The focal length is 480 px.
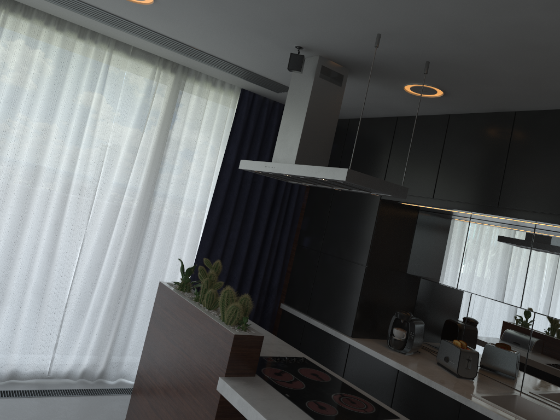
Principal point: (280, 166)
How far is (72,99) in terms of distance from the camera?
11.5ft

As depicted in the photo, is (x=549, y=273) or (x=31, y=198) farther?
(x=31, y=198)

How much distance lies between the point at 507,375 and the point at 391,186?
1947mm

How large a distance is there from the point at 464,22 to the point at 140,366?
275cm

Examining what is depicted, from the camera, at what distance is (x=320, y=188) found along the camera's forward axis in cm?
448

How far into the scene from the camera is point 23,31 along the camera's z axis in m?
3.35

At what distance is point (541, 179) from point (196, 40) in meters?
2.30

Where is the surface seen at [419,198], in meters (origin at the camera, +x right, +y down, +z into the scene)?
(1.02, 0.23, 3.54)

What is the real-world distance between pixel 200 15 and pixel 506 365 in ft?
10.2

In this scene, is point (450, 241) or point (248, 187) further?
point (248, 187)

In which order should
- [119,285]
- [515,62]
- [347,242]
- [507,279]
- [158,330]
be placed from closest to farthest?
[515,62], [158,330], [507,279], [119,285], [347,242]

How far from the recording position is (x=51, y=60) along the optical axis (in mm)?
3457

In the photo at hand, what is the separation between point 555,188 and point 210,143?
2612 mm

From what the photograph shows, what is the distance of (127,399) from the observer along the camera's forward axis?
139 inches

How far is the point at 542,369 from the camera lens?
3.22 metres

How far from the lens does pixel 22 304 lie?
339 centimetres

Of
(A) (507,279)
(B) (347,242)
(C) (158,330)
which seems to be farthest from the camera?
(B) (347,242)

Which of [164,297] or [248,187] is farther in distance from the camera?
[248,187]

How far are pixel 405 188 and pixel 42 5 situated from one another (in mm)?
2583

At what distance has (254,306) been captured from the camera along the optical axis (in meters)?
4.36

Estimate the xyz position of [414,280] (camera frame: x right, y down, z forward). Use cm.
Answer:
(115, 97, 413)

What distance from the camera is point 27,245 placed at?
3.42 meters

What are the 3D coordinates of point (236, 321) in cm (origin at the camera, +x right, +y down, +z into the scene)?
(-22, 80, 248)
